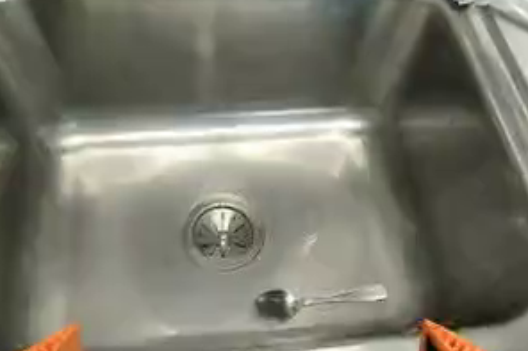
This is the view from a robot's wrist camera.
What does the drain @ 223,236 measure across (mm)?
94 mm
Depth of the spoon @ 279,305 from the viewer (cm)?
53.4 cm
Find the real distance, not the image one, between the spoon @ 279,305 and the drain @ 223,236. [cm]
12.2 cm
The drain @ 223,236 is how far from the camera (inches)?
22.9 in
